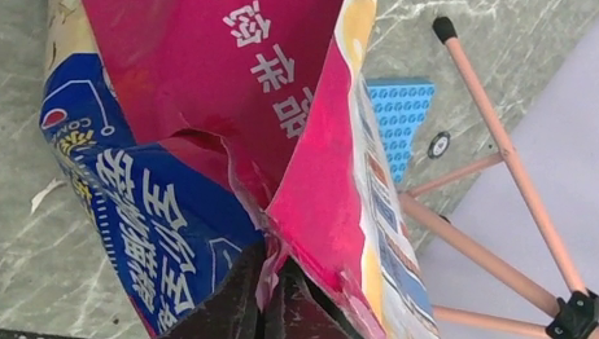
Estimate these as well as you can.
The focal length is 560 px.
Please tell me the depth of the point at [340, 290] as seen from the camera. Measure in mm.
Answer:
121
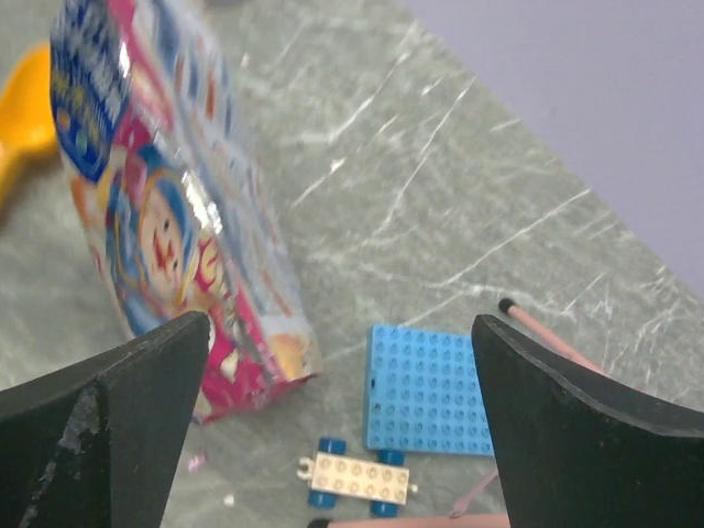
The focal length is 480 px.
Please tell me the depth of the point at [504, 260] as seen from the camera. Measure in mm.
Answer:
626
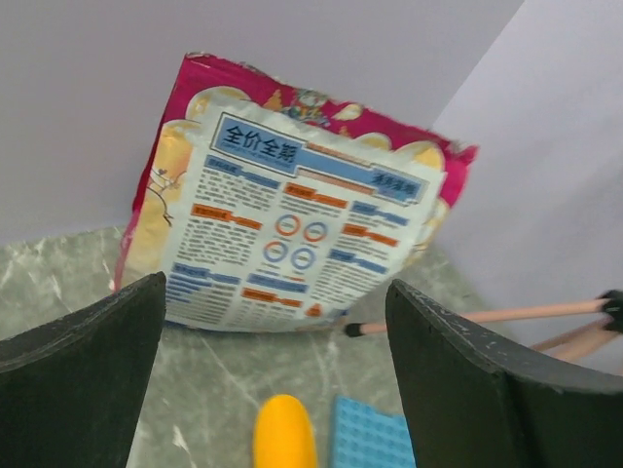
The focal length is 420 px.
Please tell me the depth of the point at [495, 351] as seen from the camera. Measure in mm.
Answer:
87
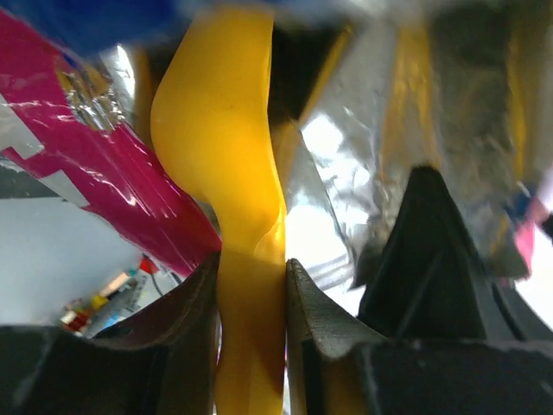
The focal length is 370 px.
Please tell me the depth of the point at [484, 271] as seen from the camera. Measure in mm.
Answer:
157
